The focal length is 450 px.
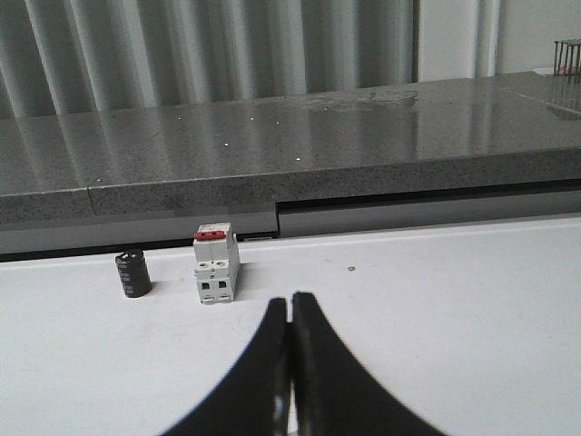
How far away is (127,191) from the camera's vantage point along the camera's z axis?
55.6 cm

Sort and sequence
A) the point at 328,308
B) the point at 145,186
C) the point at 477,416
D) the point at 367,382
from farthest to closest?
the point at 145,186, the point at 328,308, the point at 477,416, the point at 367,382

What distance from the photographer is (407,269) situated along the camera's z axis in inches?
19.71

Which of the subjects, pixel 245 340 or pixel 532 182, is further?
pixel 532 182

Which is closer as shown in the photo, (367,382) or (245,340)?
(367,382)

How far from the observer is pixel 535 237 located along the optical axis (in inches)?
21.32

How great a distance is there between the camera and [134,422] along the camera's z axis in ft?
1.118

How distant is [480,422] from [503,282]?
0.189 m

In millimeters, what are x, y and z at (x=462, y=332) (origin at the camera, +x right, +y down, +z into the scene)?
(155, 111, 398)

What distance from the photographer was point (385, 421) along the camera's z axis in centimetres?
6.3

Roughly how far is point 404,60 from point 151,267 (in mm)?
790

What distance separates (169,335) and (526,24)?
1056mm

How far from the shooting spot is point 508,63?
1079 millimetres

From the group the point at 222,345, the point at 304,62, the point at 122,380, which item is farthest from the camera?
the point at 304,62

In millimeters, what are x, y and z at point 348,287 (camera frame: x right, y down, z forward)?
(65, 85, 478)

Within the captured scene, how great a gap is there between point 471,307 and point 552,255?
0.472 ft

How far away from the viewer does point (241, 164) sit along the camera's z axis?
0.597 m

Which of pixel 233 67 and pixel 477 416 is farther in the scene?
pixel 233 67

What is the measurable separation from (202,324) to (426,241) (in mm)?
289

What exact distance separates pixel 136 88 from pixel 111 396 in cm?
86.7

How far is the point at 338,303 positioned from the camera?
17.87 inches

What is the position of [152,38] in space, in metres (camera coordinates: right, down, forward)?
(-0.308, -0.383, 1.023)

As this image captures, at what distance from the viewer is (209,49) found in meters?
1.042
